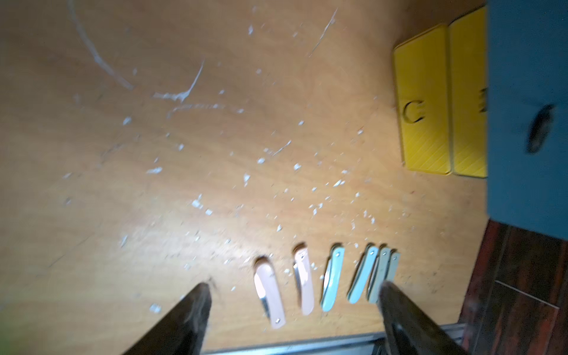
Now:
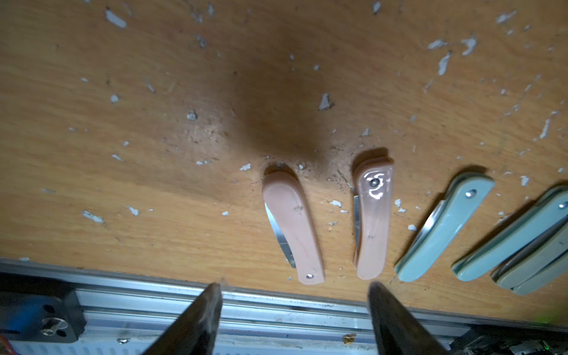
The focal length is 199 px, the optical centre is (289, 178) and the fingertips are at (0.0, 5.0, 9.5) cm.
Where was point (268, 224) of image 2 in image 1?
[255, 291]
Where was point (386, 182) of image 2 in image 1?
[306, 255]
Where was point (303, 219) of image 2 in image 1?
[274, 281]
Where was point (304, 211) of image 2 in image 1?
[274, 277]
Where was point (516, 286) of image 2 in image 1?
[377, 300]
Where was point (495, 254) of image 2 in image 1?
[359, 283]
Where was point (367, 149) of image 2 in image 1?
[296, 242]
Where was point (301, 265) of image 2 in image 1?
[273, 313]
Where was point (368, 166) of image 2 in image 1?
[298, 249]
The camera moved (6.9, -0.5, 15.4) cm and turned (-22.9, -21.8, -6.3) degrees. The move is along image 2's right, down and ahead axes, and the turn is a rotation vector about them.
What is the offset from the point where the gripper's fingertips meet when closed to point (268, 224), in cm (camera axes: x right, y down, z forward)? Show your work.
Match in image 1: (255, 291)
Lens distortion: small
Corrected for the turn = (255, 291) rotated by (22.9, 21.8, 6.3) degrees = (325, 201)
Shift in x = 325 − 268 = 57 px
Pixels from centre = 325 − 289 = 36 px
Depth = (focal length × move right − pixels from centre × move ahead) / shift = (199 × 6.9 − 36 × 15.4) / 57 = (1373.1 − 554.4) / 57 = 818.7 / 57 = 14.4 cm
Right of the camera ≈ -1.5 cm
Down from the camera ≈ 3.1 cm
From the fingertips = (right, down, depth) − fingertips = (-1.5, 3.1, 14.4) − (0.0, 5.0, 9.5) = (-1.5, -1.9, 4.9) cm
Between the fingers? no
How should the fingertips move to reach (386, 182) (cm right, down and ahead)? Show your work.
Match in image 1: (306, 255)
Lens distortion: small
Corrected for the turn = (306, 255) rotated by (22.9, 21.8, 6.3) degrees = (381, 180)
Shift in x = 381 − 386 = -5 px, too small to triangulate
Depth ≈ 11.6 cm
Right of the camera = (x − centre x) × depth / focal length = (386 − 289) × 11.6 / 199 = 5.7 cm
Down from the camera = (y − centre y) × depth / focal length = (182 − 178) × 11.6 / 199 = 0.2 cm
From the fingertips = (right, down, depth) − fingertips = (5.7, 0.2, 11.6) − (0.0, 5.0, 9.5) = (5.7, -4.8, 2.1) cm
Between the fingers? no
